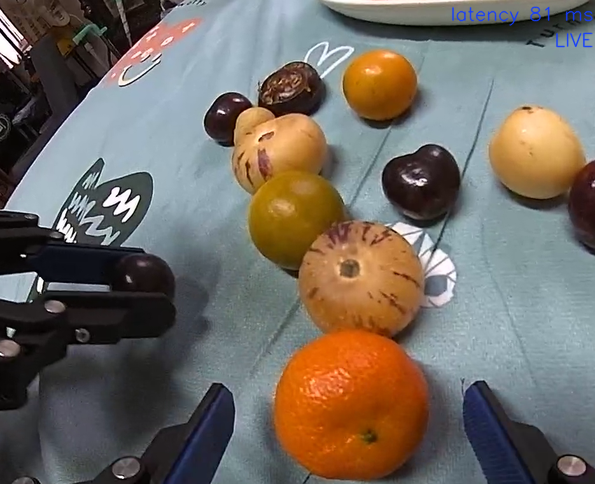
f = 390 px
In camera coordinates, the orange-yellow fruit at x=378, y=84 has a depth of 174 millimetres.
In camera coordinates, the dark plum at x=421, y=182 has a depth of 141 millimetres.
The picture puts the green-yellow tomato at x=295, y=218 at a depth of 143 millimetres.
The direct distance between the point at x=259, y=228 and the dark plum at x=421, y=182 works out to 64 millimetres.
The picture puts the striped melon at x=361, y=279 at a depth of 116 millimetres.
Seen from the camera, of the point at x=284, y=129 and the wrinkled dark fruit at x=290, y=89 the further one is the wrinkled dark fruit at x=290, y=89.
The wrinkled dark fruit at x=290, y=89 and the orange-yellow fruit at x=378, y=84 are 61 millimetres apart.
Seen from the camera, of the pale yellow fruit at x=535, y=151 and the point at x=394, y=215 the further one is the point at x=394, y=215.
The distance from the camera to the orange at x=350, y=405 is 90 millimetres.
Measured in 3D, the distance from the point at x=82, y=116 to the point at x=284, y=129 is 383 millimetres.
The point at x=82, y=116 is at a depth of 425 millimetres.
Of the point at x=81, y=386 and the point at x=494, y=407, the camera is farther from the point at x=81, y=386.
